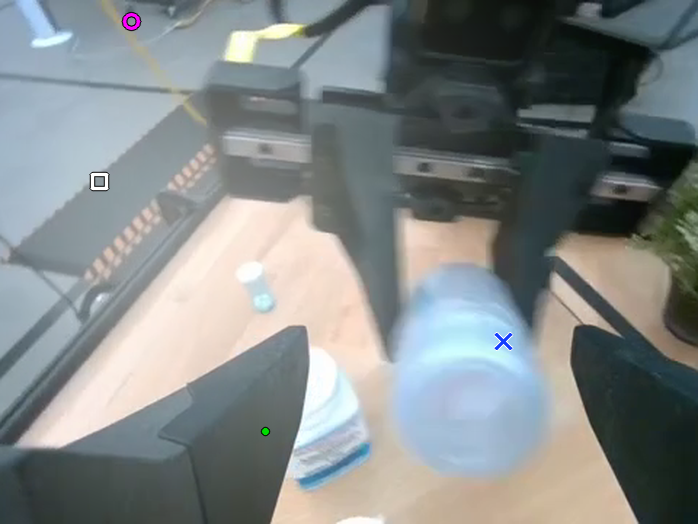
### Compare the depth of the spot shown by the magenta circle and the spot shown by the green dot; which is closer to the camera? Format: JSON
{"value": "spot shown by the green dot"}

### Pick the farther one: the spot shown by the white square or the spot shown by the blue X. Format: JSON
{"value": "spot shown by the white square"}

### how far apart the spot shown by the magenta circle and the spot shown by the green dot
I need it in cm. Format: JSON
{"value_cm": 495.7}

